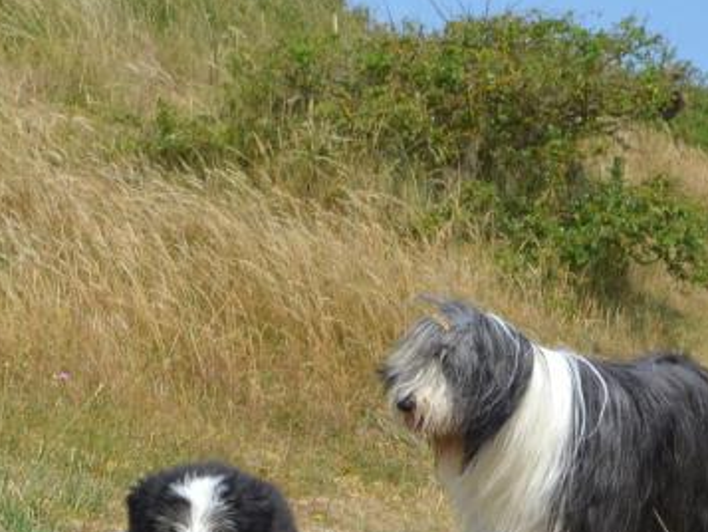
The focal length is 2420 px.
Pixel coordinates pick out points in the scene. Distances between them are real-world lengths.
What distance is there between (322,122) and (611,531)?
10548 mm

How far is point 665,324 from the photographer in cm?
2188

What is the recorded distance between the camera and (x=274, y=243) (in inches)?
697

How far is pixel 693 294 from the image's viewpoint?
23432 millimetres

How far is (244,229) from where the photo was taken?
17908mm

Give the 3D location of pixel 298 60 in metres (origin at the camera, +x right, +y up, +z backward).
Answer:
(-0.49, 1.80, -21.36)

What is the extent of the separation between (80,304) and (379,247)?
3114mm

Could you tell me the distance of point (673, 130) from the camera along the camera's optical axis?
101 feet

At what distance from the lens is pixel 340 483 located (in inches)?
606

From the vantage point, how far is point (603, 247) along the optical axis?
846 inches

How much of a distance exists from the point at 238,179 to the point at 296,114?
1.93 meters

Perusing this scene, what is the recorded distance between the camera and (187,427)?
1560 cm

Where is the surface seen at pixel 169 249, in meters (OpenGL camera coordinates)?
(-1.36, 0.13, -17.86)

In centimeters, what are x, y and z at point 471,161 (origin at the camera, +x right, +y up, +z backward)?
(100, 90, -2139)

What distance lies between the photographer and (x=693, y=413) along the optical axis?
36.2 ft

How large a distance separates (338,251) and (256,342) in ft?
4.45
